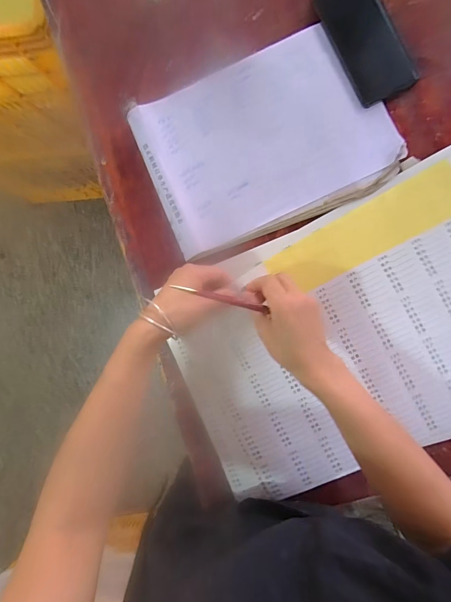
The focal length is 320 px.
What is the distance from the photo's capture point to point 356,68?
41.4 cm

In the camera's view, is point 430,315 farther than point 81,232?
No

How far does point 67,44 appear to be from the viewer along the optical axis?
46.9 cm

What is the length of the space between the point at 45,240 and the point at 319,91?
4.421ft

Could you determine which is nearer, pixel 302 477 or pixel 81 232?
pixel 302 477

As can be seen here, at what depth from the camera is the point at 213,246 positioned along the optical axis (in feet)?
1.43

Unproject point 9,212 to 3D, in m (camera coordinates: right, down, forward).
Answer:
(-0.940, -0.387, 1.395)

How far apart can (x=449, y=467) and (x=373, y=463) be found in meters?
0.20

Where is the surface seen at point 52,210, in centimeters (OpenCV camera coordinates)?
(-73.8, -38.4, 136.8)

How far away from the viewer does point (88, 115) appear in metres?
0.46

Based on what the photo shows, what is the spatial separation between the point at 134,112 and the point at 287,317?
34.3 cm

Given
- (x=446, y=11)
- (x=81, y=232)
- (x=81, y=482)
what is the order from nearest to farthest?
1. (x=81, y=482)
2. (x=446, y=11)
3. (x=81, y=232)

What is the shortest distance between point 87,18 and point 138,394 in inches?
21.03

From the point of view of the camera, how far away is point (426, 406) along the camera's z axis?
0.42 meters

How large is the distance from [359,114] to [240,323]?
0.31m

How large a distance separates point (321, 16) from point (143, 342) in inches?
18.76

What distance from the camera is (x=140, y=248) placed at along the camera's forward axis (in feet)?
1.53

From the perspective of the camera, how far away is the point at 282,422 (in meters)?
0.44

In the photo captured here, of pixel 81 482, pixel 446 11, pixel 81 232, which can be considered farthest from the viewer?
pixel 81 232

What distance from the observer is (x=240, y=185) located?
1.400 ft

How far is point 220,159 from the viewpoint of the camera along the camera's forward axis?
43.0cm

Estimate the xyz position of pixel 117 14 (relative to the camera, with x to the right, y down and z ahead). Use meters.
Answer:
(-0.156, -0.413, 0.463)

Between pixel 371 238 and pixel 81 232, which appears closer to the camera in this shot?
pixel 371 238
